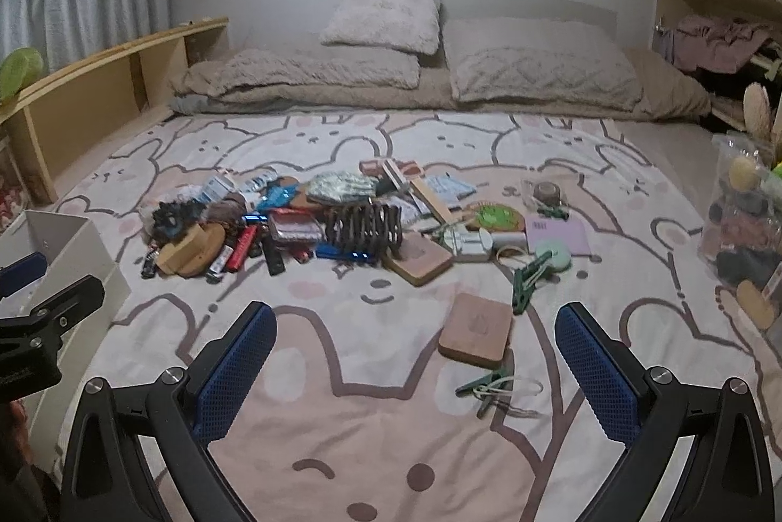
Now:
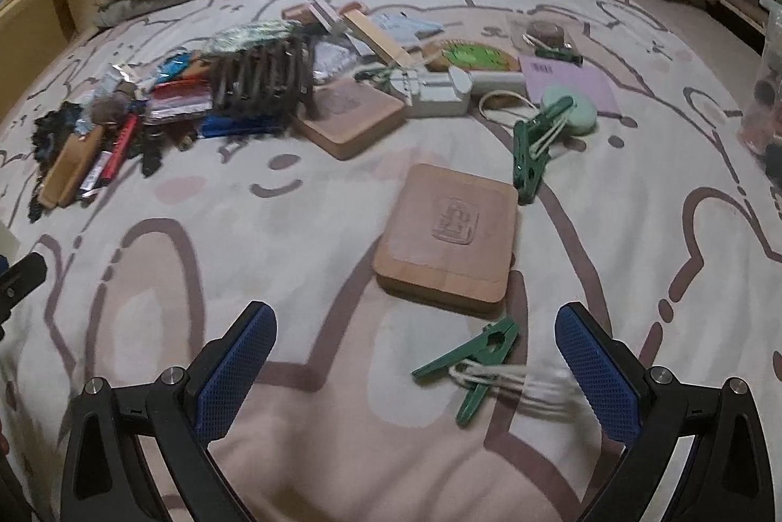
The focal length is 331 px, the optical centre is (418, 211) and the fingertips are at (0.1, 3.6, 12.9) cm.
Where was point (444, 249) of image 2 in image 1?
[473, 335]
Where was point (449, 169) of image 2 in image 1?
[477, 296]
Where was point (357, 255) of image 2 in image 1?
[428, 338]
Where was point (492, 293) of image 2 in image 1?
[496, 356]
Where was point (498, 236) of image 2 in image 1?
[501, 330]
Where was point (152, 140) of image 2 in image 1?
[278, 251]
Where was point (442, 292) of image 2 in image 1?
[472, 355]
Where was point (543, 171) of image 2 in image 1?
[530, 296]
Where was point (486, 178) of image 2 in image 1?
[497, 301]
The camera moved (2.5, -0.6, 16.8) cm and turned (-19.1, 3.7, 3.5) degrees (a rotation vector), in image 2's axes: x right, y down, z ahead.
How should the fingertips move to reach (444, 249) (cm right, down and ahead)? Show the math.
Match in image 1: (473, 335)
Lens distortion: too large to triangulate
Depth ≈ 15.7 cm
Right of the camera = (x − centre x) × depth / focal length = (444 − 418) × 15.7 / 331 = 1.2 cm
Down from the camera = (y − centre y) × depth / focal length = (249 − 211) × 15.7 / 331 = 1.8 cm
From the fingertips = (right, down, depth) − fingertips = (1.2, 1.8, 15.7) − (0.1, 3.6, 12.9) = (1.1, -1.8, 2.8) cm
Between the fingers? no
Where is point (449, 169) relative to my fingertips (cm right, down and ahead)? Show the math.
Match in image 1: (477, 296)
Lens distortion: too large to triangulate
Depth ≈ 18.7 cm
Right of the camera = (x − centre x) × depth / focal length = (449 − 418) × 18.7 / 331 = 1.8 cm
Down from the camera = (y − centre y) × depth / focal length = (169 − 211) × 18.7 / 331 = -2.4 cm
From the fingertips = (right, down, depth) − fingertips = (1.8, -2.4, 18.7) − (0.1, 3.6, 12.9) = (1.7, -6.0, 5.8) cm
Between the fingers? no
